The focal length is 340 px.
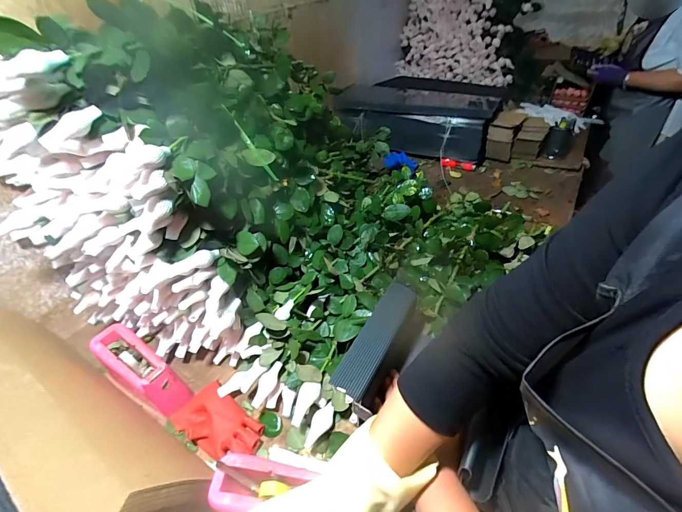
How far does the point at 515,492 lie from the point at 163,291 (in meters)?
0.58

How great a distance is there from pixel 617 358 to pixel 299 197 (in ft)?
2.07

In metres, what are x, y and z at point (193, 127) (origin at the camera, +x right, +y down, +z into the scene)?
(-0.243, -0.211, 0.565)

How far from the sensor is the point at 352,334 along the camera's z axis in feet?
2.05

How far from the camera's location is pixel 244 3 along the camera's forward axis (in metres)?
0.96

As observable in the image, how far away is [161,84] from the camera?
1.790 feet

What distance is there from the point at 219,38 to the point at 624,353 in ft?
2.48

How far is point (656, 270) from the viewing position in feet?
0.67

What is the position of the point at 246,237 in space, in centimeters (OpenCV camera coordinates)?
(-17.5, -3.4, 63.1)

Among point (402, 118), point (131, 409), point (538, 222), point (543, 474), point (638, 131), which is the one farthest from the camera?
point (638, 131)

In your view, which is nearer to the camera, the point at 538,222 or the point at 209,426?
the point at 209,426

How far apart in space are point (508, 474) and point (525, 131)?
1.13 metres

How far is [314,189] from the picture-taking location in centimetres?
77.7

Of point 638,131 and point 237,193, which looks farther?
point 638,131

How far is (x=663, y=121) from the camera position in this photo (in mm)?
1382

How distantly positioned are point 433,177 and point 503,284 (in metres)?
1.00

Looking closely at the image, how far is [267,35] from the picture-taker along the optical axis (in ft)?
2.59

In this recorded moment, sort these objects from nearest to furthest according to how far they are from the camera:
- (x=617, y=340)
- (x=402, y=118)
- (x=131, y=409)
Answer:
(x=617, y=340)
(x=131, y=409)
(x=402, y=118)

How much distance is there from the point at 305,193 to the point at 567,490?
2.112 ft

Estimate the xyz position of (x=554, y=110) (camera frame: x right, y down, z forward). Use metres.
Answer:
(0.977, -0.666, 1.567)

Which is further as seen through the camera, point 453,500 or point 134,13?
point 134,13

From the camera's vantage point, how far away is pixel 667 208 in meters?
0.20

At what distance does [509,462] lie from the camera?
0.40m
